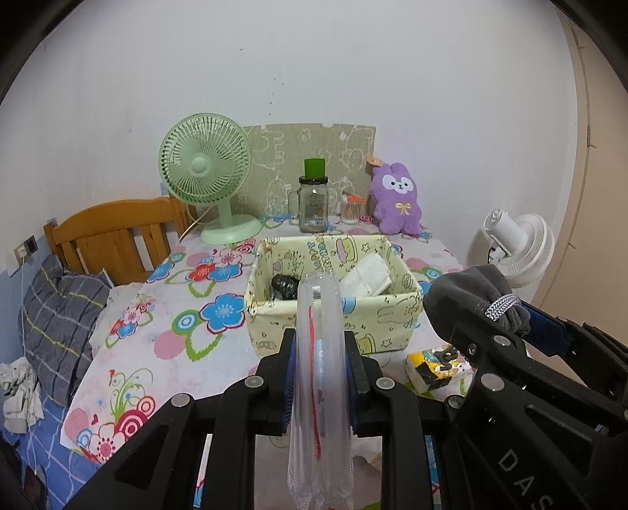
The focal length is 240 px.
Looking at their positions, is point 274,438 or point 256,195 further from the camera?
point 256,195

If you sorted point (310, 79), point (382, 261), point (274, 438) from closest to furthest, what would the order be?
point (274, 438) < point (382, 261) < point (310, 79)

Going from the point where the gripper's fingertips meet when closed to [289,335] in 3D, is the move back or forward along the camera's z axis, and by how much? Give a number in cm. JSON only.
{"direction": "back", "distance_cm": 2.5}

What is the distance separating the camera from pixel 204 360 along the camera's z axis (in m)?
0.28

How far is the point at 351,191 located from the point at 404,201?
7.00 inches

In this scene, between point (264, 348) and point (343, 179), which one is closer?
point (264, 348)

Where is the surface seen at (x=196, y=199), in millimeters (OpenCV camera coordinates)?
(-269, -168, 476)

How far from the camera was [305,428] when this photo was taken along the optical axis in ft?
0.23

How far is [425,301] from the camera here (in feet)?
0.38

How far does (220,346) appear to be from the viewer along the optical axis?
30.7 cm

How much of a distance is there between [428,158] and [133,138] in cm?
96.3

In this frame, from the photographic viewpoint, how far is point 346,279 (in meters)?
0.36

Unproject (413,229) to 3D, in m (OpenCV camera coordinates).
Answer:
(0.260, -0.119, 0.605)

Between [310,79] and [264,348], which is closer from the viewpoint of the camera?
[264,348]

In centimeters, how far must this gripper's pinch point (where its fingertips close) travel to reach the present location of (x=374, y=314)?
13.6

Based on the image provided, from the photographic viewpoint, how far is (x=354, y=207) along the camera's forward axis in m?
0.64

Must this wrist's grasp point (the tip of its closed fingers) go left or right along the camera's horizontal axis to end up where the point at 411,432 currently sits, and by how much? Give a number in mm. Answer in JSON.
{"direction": "right", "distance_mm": 26}

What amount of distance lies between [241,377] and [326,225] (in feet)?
1.48

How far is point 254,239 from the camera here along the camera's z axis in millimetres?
587

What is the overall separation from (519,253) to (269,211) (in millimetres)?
842

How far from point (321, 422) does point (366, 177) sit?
27.99 inches

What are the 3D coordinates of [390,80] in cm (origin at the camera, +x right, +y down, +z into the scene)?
(21.2, -55.8, 50.6)

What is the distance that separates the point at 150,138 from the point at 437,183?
3.105 feet

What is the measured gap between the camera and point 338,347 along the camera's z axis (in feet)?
0.30

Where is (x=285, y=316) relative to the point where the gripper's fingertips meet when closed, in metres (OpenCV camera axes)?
(-0.031, 0.007, 0.107)

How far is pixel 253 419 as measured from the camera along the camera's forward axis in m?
0.06

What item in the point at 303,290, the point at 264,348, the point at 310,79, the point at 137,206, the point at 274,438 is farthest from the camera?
the point at 137,206
